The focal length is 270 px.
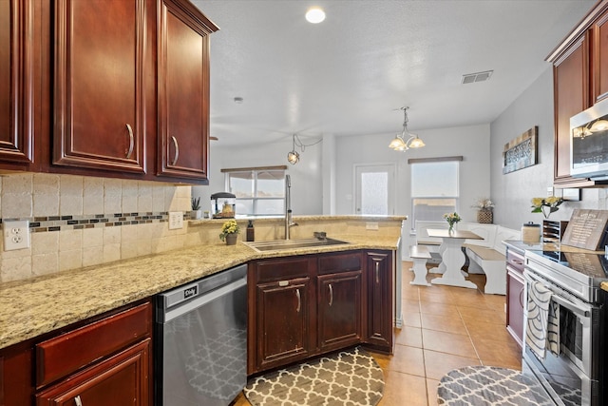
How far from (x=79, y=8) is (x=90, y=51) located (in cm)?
16

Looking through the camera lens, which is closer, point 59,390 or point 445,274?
point 59,390

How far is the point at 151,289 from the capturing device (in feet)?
3.64

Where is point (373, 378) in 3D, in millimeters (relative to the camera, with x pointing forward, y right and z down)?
(1910, 492, 1239)

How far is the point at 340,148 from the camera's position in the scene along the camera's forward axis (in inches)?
242

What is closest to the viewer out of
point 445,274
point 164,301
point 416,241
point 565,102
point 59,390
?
point 59,390

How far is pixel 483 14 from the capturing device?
84.7 inches

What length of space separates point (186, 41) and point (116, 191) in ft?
3.20

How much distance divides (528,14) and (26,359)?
138 inches

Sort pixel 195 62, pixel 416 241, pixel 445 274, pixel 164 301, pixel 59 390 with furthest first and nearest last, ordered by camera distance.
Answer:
1. pixel 416 241
2. pixel 445 274
3. pixel 195 62
4. pixel 164 301
5. pixel 59 390

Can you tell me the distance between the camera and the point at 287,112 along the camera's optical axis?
452 cm

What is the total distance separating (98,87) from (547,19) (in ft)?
10.6

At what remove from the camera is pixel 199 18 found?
1668 mm

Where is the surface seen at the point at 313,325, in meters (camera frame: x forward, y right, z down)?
(2.03, 0.07, 0.92)

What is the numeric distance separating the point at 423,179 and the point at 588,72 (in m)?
3.84

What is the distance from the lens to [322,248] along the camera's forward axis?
2.03 metres

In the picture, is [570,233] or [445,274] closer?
[570,233]

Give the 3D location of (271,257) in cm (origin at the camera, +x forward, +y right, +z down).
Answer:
(185, -22, 37)

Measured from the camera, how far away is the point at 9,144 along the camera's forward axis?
2.98 feet

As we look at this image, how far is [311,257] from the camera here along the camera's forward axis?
201 cm

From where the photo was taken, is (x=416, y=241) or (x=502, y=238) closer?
(x=502, y=238)

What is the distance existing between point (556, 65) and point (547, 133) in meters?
1.13

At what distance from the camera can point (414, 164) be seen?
5.63 metres
